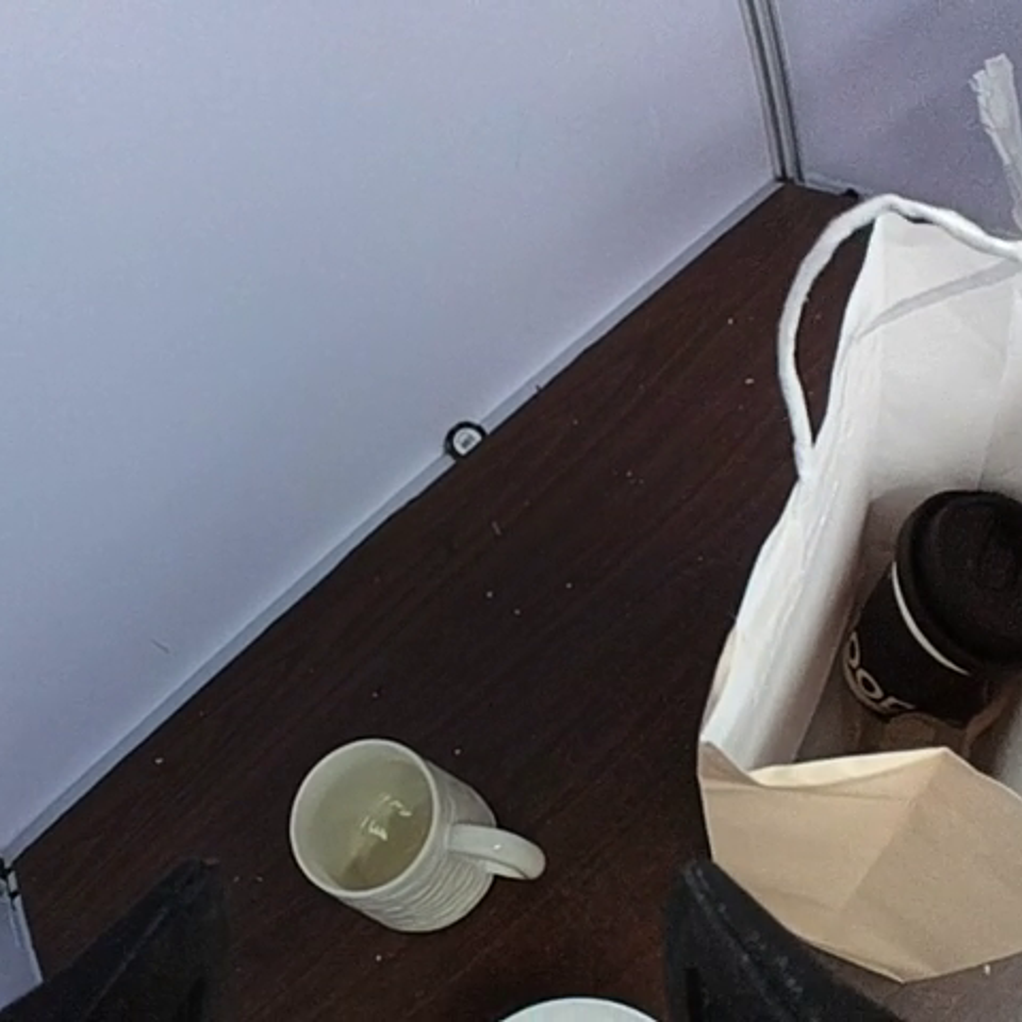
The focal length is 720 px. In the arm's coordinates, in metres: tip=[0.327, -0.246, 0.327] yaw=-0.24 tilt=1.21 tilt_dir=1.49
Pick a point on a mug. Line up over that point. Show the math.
Mug: pixel (390, 835)
Spot straight below the gripper: (675, 1011)
Error right in the image ≈ -0.160 m
Error up in the image ≈ 0.124 m
Image right, in the arm's axes = (cos(yaw), sin(yaw)) = (cos(-0.24), sin(-0.24)) = (0.971, -0.238)
Image up, in the arm's axes = (-sin(yaw), cos(yaw)) = (0.238, 0.971)
Move = error right × image right + error up × image up = -0.160 × (0.971, -0.238) + 0.124 × (0.238, 0.971) = (-0.126, 0.158) m
New position = tip + move = (0.327, -0.246) + (-0.126, 0.158) = (0.201, -0.088) m
Distance to move = √((-0.126)² + 0.158²) = 0.202 m
Lined up to begin with (within 0.02 m)? 0.202 ≥ 0.02, so no
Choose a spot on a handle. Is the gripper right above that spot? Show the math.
Handle: pixel (503, 852)
Spot straight below the gripper: (675, 1011)
Error right in the image ≈ -0.069 m
Error up in the image ≈ 0.085 m
Image right, in the arm's axes = (cos(yaw), sin(yaw)) = (cos(-0.24), sin(-0.24)) = (0.971, -0.238)
Image up, in the arm's axes = (-sin(yaw), cos(yaw)) = (0.238, 0.971)
Move = error right × image right + error up × image up = -0.069 × (0.971, -0.238) + 0.085 × (0.238, 0.971) = (-0.047, 0.099) m
New position = tip + move = (0.327, -0.246) + (-0.047, 0.099) = (0.280, -0.147) m
Distance to move = √((-0.047)² + 0.099²) = 0.110 m
Lined up (within 0.02 m)? 0.110 ≥ 0.02, so no
